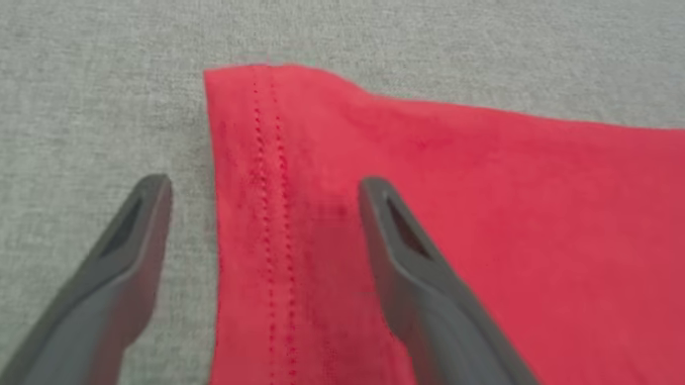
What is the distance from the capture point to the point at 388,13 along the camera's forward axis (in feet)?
0.626

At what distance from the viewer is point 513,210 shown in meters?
0.147

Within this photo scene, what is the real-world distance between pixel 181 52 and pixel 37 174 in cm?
6.1

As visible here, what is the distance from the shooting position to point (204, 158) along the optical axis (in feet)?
0.440

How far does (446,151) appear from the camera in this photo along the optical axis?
15.2 cm

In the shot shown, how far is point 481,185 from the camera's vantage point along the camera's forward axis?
14.9cm

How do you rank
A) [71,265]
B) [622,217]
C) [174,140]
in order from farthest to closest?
[622,217], [174,140], [71,265]

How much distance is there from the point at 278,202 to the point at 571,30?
153 mm

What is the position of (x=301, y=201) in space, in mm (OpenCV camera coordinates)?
(-10, 2, 127)

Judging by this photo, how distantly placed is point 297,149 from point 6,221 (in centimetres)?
7.3

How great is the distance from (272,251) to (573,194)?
92mm

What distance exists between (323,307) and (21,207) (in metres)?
0.078

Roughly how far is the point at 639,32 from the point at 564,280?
5.46 inches

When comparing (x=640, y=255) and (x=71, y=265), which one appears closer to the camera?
(x=71, y=265)

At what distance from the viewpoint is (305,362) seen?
11.3cm

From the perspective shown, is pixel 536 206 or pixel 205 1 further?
pixel 205 1

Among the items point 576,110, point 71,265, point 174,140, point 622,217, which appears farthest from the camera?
point 576,110

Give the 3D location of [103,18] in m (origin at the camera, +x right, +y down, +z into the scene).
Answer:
(-0.081, -0.059, 0.156)

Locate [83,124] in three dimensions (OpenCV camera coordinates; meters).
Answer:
(-0.073, -0.019, 0.131)

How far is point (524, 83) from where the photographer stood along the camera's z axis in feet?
0.593

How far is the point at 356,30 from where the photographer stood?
0.180m

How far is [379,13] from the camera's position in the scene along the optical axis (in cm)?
19.0

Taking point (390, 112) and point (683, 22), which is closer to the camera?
point (390, 112)
